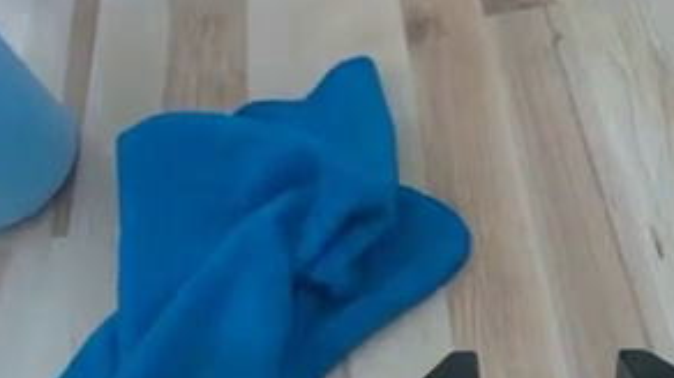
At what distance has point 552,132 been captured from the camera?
0.354 meters

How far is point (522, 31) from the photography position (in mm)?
396

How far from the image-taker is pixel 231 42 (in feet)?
1.461

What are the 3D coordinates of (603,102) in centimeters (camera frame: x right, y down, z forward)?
(13.1, -4.3, 35.6)

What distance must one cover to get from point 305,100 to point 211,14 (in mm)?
102

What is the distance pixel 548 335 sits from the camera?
0.976 ft

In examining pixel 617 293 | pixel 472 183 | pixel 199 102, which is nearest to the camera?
pixel 617 293

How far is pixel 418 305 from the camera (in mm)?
321

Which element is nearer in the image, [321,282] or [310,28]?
[321,282]

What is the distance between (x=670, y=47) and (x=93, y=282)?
30.4cm

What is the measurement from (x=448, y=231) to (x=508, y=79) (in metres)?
0.097

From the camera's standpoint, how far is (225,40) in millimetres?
448

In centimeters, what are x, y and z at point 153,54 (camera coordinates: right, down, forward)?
(-10.0, -7.5, 45.6)

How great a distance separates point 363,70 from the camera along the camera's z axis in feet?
1.296

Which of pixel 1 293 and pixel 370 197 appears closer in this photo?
pixel 370 197

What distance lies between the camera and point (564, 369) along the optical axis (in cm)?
28.7

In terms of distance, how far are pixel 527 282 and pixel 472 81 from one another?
0.119 m

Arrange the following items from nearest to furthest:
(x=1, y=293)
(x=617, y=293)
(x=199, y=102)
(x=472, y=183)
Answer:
1. (x=617, y=293)
2. (x=472, y=183)
3. (x=1, y=293)
4. (x=199, y=102)

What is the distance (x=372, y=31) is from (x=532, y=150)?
0.122 meters

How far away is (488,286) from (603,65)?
13.6 centimetres

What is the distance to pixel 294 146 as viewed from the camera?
343mm

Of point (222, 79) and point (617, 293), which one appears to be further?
point (222, 79)

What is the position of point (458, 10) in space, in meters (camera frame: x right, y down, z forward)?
(0.068, -0.098, 0.417)
